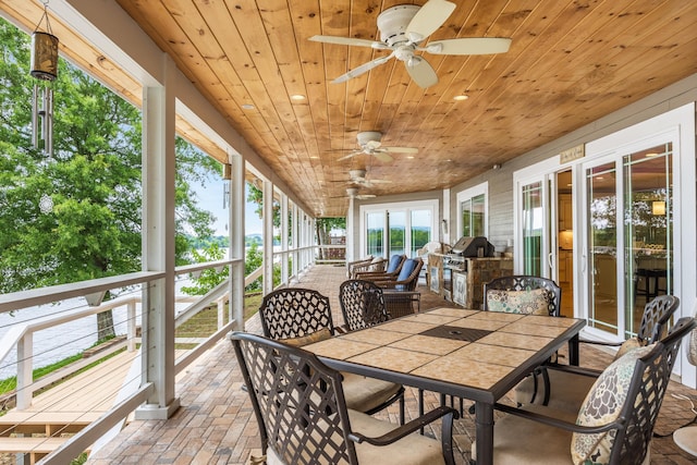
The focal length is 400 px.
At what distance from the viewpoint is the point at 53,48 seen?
172cm

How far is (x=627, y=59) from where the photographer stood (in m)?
3.03

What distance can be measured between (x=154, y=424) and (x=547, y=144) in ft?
19.0

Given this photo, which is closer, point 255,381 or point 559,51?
point 255,381

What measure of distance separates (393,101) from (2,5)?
2.90 meters

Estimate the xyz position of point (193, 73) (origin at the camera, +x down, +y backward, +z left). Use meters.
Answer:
(-1.28, -3.24, 1.25)

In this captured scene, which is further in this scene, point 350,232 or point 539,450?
point 350,232

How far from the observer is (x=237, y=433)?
2.62 meters

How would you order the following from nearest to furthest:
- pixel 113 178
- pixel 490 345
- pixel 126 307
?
pixel 490 345, pixel 126 307, pixel 113 178

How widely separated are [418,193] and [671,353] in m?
10.6

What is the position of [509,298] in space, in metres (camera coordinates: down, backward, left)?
(0.52, -3.17, -1.26)

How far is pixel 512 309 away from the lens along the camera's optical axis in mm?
3115

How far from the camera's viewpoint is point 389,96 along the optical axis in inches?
149

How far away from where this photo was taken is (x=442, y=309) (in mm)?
2896

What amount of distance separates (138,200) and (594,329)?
6202 millimetres

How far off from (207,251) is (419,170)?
14.4 ft

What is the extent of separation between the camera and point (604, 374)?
1.37 meters

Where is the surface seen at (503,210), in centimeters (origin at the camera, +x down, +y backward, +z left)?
(-39, -731, -281)

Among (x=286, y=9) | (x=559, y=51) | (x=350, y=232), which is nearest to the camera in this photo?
(x=286, y=9)

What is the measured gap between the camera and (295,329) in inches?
102

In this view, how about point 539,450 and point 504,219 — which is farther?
point 504,219

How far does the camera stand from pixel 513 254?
6.85m

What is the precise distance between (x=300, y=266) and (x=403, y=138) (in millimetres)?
9232
